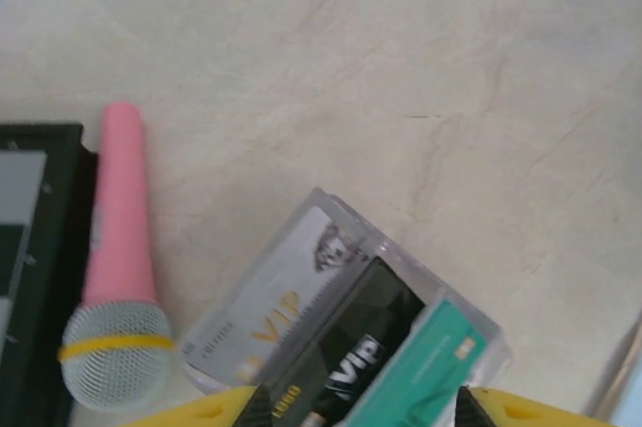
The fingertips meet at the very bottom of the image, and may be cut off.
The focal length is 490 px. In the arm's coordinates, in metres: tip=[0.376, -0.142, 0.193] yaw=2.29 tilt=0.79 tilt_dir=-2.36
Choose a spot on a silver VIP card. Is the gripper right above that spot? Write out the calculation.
Silver VIP card: pixel (262, 308)
Spot straight below the gripper: (381, 403)
Gap right in the image ≈ -0.051 m
Gap up in the image ≈ 0.039 m
Image right, in the arm's axes = (cos(yaw), sin(yaw)) = (cos(2.29), sin(2.29)) = (-0.659, 0.752)
Image up, in the arm's axes = (-sin(yaw), cos(yaw)) = (-0.752, -0.659)
Move = gap right × image right + gap up × image up = -0.051 × (-0.659, 0.752) + 0.039 × (-0.752, -0.659) = (0.004, -0.064) m
Goal = tip + move = (0.376, -0.142) + (0.004, -0.064) = (0.380, -0.206) m
Distance to move = √(0.004² + (-0.064)²) = 0.064 m
Lined up (within 0.02 m)? 0.064 ≥ 0.02, so no
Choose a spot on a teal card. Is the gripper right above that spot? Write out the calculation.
Teal card: pixel (417, 389)
Spot straight below the gripper: (381, 403)
Gap right in the image ≈ 0.017 m
Gap up in the image ≈ 0.005 m
Image right, in the arm's axes = (cos(yaw), sin(yaw)) = (cos(2.29), sin(2.29)) = (-0.659, 0.752)
Image up, in the arm's axes = (-sin(yaw), cos(yaw)) = (-0.752, -0.659)
Move = gap right × image right + gap up × image up = 0.017 × (-0.659, 0.752) + 0.005 × (-0.752, -0.659) = (-0.015, 0.009) m
Goal = tip + move = (0.376, -0.142) + (-0.015, 0.009) = (0.361, -0.133) m
Distance to move = √((-0.015)² + 0.009²) = 0.017 m
Lined up (within 0.02 m)? 0.017 < 0.02, so yes
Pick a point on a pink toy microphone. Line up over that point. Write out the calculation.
Pink toy microphone: pixel (117, 265)
Spot straight below the gripper: (381, 403)
Gap right in the image ≈ -0.136 m
Gap up in the image ≈ 0.068 m
Image right, in the arm's axes = (cos(yaw), sin(yaw)) = (cos(2.29), sin(2.29)) = (-0.659, 0.752)
Image up, in the arm's axes = (-sin(yaw), cos(yaw)) = (-0.752, -0.659)
Move = gap right × image right + gap up × image up = -0.136 × (-0.659, 0.752) + 0.068 × (-0.752, -0.659) = (0.038, -0.147) m
Goal = tip + move = (0.376, -0.142) + (0.038, -0.147) = (0.414, -0.289) m
Distance to move = √(0.038² + (-0.147)²) = 0.152 m
Lined up already (within 0.02 m)? 0.152 ≥ 0.02, so no
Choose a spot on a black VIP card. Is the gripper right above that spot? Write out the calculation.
Black VIP card: pixel (355, 358)
Spot straight below the gripper: (381, 403)
Gap right in the image ≈ -0.011 m
Gap up in the image ≈ 0.019 m
Image right, in the arm's axes = (cos(yaw), sin(yaw)) = (cos(2.29), sin(2.29)) = (-0.659, 0.752)
Image up, in the arm's axes = (-sin(yaw), cos(yaw)) = (-0.752, -0.659)
Move = gap right × image right + gap up × image up = -0.011 × (-0.659, 0.752) + 0.019 × (-0.752, -0.659) = (-0.007, -0.021) m
Goal = tip + move = (0.376, -0.142) + (-0.007, -0.021) = (0.369, -0.163) m
Distance to move = √((-0.007)² + (-0.021)²) = 0.022 m
Lined up (within 0.02 m)? 0.022 ≥ 0.02, so no
